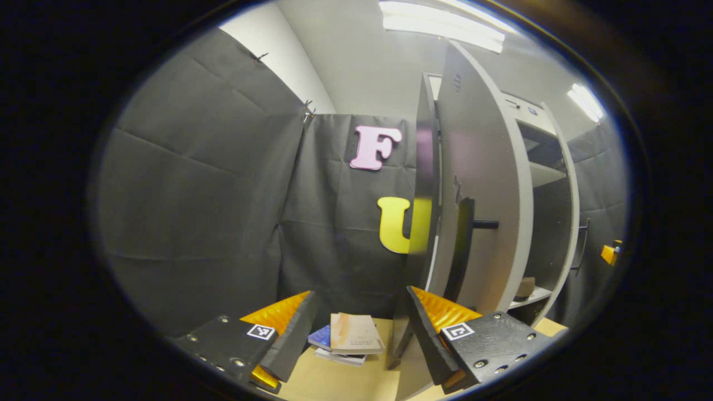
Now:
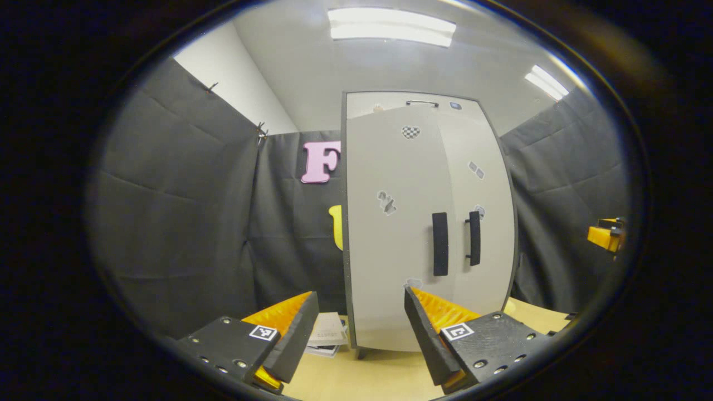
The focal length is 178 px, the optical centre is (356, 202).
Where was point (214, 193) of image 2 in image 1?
[249, 166]
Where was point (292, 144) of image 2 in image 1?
[343, 126]
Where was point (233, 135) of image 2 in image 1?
[278, 107]
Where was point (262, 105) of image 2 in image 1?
[306, 84]
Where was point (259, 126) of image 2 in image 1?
[307, 103]
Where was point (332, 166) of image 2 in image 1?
[385, 154]
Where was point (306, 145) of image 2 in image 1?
[359, 128]
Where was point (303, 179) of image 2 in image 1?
[352, 164]
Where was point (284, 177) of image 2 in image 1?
[331, 159]
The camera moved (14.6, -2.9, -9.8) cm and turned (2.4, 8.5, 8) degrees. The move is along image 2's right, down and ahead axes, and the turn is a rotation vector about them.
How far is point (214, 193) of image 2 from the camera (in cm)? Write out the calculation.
Match in image 1: (249, 166)
Lens distortion: too large to triangulate
Depth ≈ 73.1 cm
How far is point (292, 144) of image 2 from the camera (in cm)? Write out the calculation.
Match in image 1: (343, 126)
Lens distortion: too large to triangulate
Depth ≈ 121.0 cm
